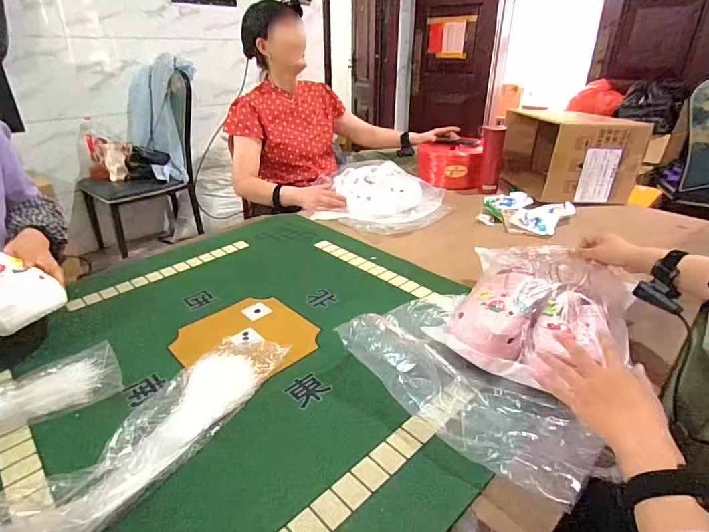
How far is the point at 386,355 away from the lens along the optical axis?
586 millimetres

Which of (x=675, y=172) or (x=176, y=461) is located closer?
(x=176, y=461)

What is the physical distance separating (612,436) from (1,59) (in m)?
2.769

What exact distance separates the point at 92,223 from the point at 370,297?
2318mm

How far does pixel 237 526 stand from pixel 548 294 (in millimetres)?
518

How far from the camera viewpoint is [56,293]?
69.6 centimetres

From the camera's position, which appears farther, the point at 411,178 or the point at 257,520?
the point at 411,178

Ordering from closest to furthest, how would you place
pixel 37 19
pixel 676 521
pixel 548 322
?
1. pixel 676 521
2. pixel 548 322
3. pixel 37 19

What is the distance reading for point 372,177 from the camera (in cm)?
125.4

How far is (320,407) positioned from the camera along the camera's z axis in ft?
1.936

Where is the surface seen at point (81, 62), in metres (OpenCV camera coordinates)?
(-1.441, -1.074, 2.207)

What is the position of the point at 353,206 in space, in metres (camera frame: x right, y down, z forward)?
(-0.003, -0.172, 1.217)

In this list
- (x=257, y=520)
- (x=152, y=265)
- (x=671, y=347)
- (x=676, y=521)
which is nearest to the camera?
(x=676, y=521)

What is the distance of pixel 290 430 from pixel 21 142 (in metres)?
2.465

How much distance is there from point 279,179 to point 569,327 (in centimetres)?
110.4

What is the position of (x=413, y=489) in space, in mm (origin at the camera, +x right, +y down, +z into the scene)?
(68, 257, 481)

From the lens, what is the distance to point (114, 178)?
2.306m

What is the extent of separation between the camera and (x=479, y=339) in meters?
0.607

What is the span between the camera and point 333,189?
1.283 meters

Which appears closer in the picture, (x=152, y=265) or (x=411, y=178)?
(x=152, y=265)

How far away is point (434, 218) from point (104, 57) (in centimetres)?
217.5

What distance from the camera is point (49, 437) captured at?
0.555 metres

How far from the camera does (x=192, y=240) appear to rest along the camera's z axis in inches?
44.16
